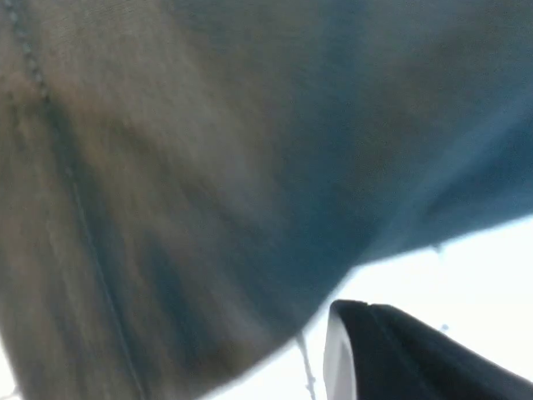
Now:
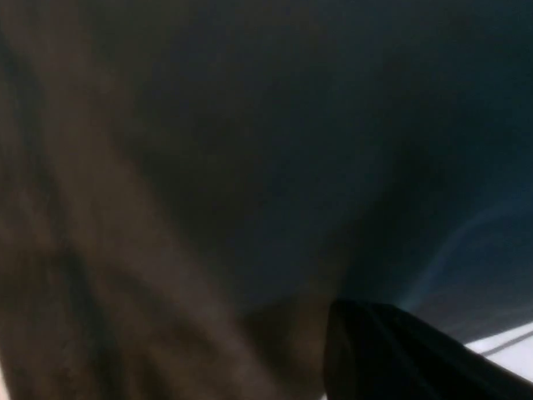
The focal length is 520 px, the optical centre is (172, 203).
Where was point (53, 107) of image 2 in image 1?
out of view
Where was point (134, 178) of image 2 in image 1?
out of view
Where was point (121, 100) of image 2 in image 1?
out of view
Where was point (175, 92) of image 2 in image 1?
out of view
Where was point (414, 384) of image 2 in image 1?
on the gripper
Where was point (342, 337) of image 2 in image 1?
on the gripper
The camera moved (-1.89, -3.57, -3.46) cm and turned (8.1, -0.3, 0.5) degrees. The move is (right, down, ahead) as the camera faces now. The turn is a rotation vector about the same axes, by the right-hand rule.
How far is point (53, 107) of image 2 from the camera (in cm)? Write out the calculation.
In image 1: out of view, so can't triangulate
Depth by eye ≈ 13.7 cm
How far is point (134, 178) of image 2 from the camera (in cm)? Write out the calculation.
In image 1: out of view, so can't triangulate
Depth by eye ≈ 14.5 cm
